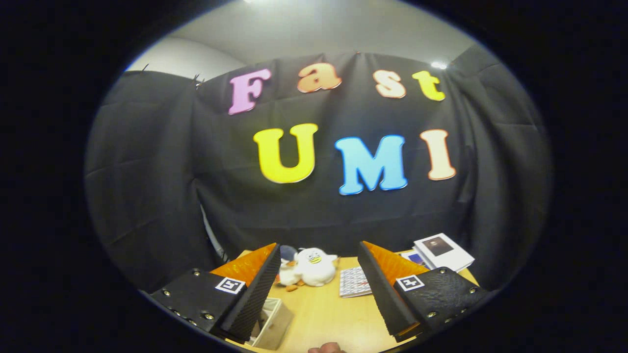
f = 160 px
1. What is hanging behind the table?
A black cloth backdrop
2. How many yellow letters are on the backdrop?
There are two yellow letters.
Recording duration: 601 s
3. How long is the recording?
601 s
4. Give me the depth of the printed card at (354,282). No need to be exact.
About 482 mm.
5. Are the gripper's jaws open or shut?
The gripper's jaws are open.
